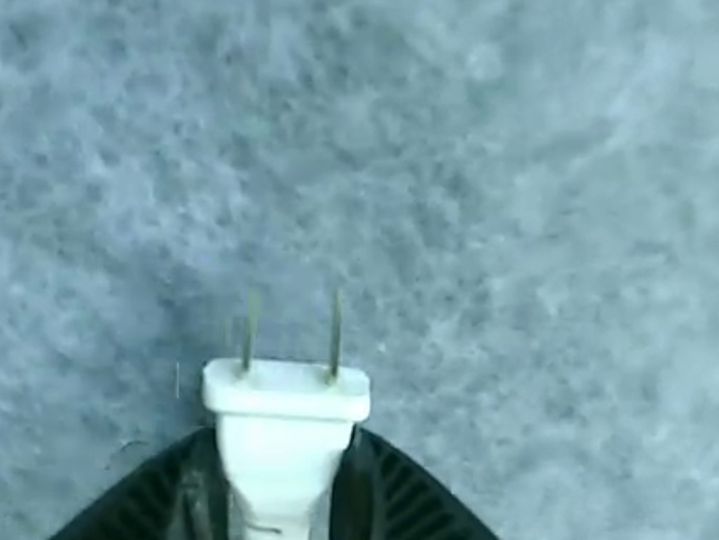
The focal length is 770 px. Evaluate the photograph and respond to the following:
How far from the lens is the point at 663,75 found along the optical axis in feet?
0.38

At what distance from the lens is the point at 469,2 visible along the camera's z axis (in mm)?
111

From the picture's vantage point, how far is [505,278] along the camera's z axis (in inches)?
4.77

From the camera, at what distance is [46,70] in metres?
0.11

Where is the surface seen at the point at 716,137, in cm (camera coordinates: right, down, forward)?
(5.3, -2.0, 12.0)

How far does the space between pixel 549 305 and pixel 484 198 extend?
21mm

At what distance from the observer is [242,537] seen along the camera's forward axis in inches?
4.58

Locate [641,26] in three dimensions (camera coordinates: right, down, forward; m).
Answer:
(0.040, -0.034, 0.115)

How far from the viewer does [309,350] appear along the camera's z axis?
4.75 inches

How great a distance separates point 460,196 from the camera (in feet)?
0.38

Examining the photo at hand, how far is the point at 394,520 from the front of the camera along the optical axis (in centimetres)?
9.9

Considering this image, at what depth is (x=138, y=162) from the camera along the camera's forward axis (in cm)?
11.0

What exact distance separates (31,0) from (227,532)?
0.08 meters

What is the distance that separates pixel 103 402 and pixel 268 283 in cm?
3.3

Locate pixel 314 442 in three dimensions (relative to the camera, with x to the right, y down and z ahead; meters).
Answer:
(-0.006, 0.025, 0.110)

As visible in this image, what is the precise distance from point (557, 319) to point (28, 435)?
0.09 m

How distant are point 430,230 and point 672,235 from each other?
38 mm

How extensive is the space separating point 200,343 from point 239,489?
23 mm
